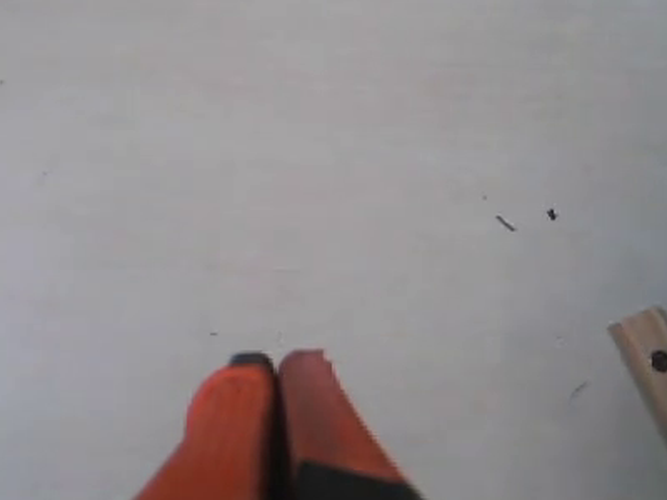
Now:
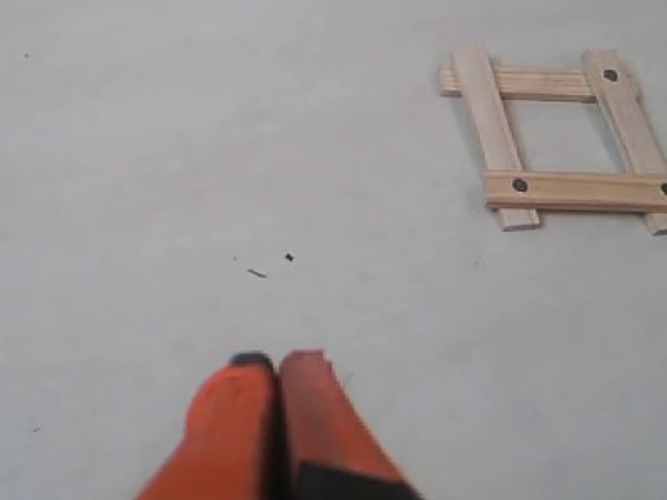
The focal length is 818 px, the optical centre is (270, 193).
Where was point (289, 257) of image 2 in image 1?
[551, 213]
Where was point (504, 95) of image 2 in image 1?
out of view
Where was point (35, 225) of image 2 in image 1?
[261, 81]
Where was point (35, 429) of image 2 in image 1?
[215, 331]
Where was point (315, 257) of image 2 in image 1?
[588, 216]
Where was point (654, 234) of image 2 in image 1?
out of view
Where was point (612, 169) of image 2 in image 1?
out of view
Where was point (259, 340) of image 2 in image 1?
[490, 303]
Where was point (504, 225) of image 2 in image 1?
out of view
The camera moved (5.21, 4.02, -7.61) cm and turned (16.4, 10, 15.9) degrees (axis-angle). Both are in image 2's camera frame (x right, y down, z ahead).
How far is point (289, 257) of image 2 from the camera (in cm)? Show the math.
In image 1: (551, 213)
Lens distortion: small
With the camera's turn undone = (551, 213) rotated by (-16.4, -10, -15.9) degrees = (434, 387)
Disparity in x = 434 - 289 = 145 px
Pixels from centre = 434 - 270 = 164 px
Depth = (focal length × move right - pixels from centre × move ahead) / disparity = (818 × 5.21 - 164 × (-7.61)) / 145 = (4261.78 - (-1248.04)) / 145 = 5509.82 / 145 = 38.0 cm
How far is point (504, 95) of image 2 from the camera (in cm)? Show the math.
In image 1: out of view, so can't triangulate
Depth by eye ≈ 44.8 cm
